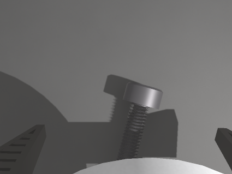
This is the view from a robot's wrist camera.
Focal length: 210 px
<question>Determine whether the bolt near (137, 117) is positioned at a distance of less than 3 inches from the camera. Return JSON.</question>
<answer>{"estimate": false}</answer>
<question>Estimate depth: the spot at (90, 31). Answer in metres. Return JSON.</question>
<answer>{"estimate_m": 0.140}</answer>
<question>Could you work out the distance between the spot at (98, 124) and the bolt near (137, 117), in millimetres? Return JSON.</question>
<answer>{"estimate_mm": 29}</answer>
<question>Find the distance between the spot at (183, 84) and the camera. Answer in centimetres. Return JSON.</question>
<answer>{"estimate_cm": 14.4}</answer>
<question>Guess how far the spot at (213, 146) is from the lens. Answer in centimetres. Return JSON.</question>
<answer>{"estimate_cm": 14.4}</answer>
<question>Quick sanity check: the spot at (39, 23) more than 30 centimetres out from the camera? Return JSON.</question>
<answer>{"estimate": false}</answer>
